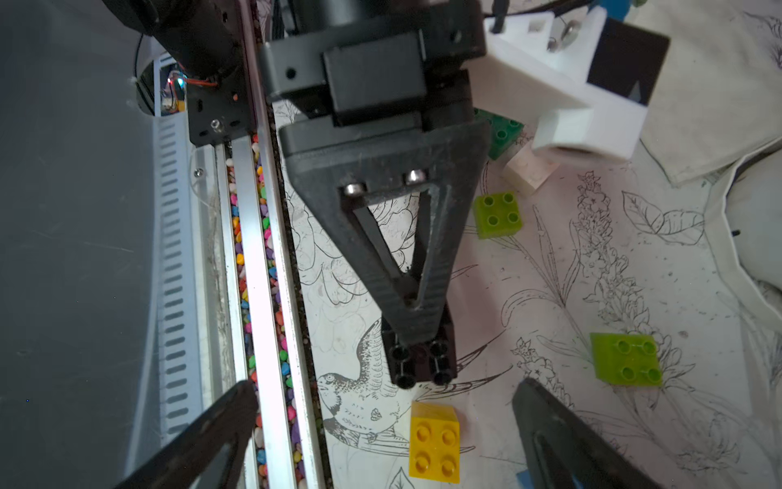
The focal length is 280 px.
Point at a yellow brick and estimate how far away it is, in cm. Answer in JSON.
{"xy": [434, 443], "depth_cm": 17.6}
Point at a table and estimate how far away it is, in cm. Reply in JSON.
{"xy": [634, 263], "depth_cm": 22.5}
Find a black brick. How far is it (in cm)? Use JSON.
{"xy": [419, 368], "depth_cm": 12.4}
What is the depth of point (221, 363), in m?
0.238
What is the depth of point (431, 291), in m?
0.108
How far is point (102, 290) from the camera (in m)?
0.266
